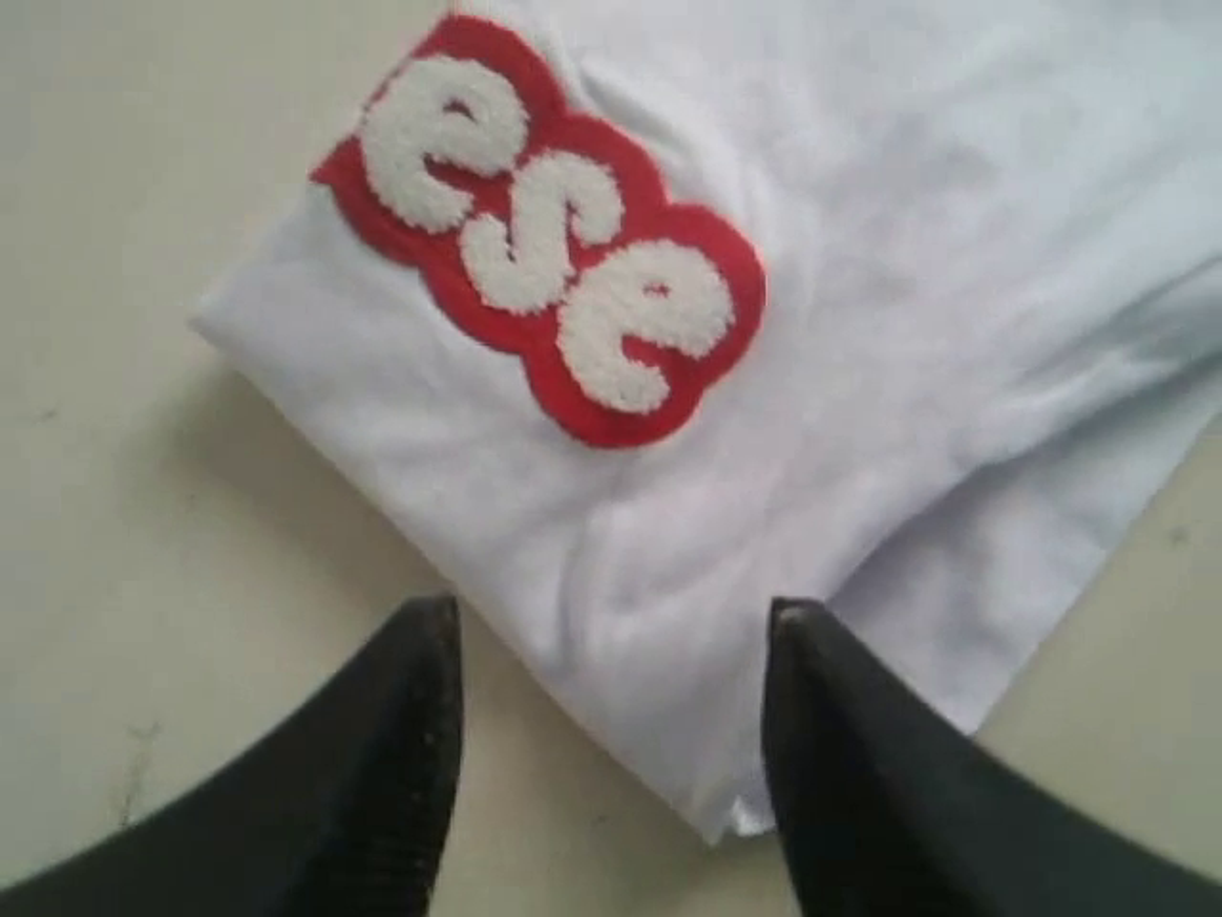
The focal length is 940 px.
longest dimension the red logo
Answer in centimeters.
In the real world, the longest dimension of the red logo is about 13.1 cm.
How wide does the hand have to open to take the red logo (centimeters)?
To fit around the red logo, the fingers should spread 7.5 cm.
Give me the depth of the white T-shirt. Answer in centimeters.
The scene depth at the white T-shirt is 26.7 cm.
